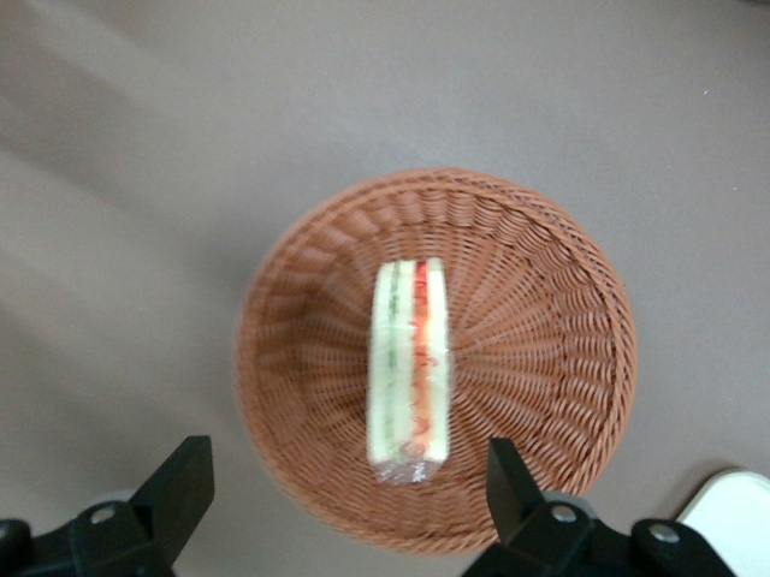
Q1. How wide do my fingers need to spread to hold the sandwich seen at (409, 368)?
(A) 5 centimeters (B) 9 centimeters
A1. A

Q2. The sandwich seen at (409, 368), length end to end?
(A) 27 centimeters (B) 5 centimeters (C) 9 centimeters (D) 15 centimeters
A2. D

Q3. How far away does the basket seen at (540, 338) sit from the point where this was shot?
(A) 52 centimeters (B) 74 centimeters (C) 37 centimeters
A3. C

